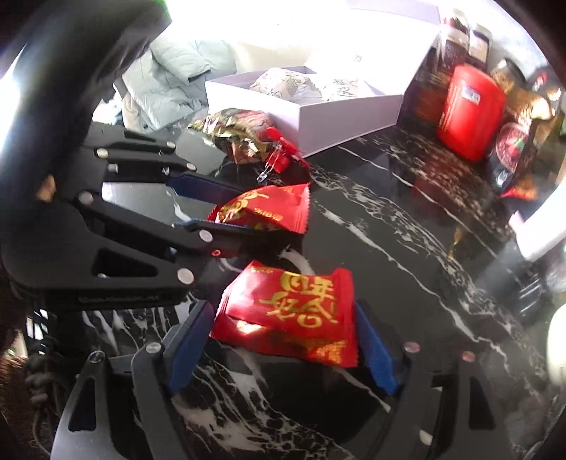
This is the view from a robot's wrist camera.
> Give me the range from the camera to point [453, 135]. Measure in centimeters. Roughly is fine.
About 23 centimeters
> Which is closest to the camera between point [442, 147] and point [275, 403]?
Point [275, 403]
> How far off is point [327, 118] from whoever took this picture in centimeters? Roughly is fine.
About 19 centimeters
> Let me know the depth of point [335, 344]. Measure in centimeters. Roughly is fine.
About 10 centimeters
